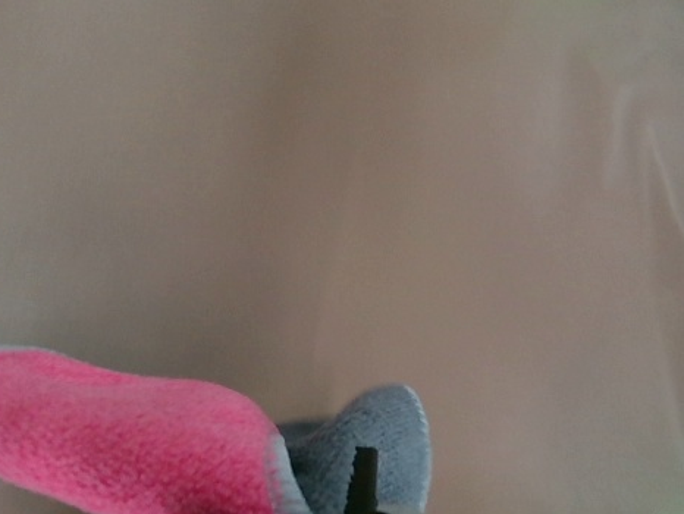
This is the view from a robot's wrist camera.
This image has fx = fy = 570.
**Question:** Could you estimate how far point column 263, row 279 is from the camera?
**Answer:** 15.7in.

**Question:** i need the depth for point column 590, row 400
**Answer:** 20.3in.

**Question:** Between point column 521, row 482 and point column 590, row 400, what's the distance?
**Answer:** 4.6in.

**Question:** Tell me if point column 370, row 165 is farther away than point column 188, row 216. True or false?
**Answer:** True.

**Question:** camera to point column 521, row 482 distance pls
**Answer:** 17.8in.

